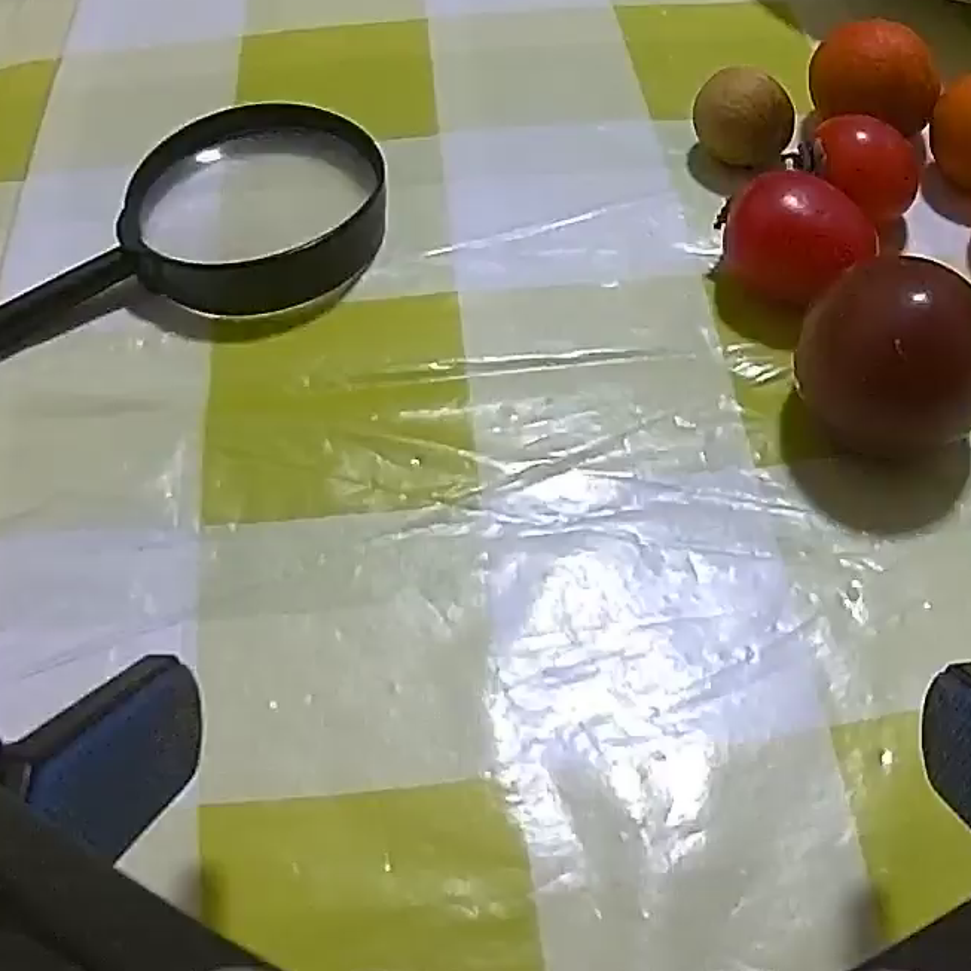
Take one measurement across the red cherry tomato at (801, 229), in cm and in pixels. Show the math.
True size ~ 3.0 cm
Endpoints: (744, 286), (840, 191)
Size in the image = sqrt((840 - 744)**2 + (286 - 191)**2) = 135 px
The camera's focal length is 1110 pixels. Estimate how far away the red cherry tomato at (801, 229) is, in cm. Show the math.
Distance from the camera = focal length * true size / size in the image = 1110 * 3.0 / 135 = 24.7 cm
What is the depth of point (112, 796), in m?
0.11
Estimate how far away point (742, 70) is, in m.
0.27
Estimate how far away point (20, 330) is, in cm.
23.1
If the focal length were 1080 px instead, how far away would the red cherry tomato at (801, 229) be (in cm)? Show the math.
Distance from the camera = focal length * true size / size in the image = 1080 * 3.0 / 135 = 24.0 cm
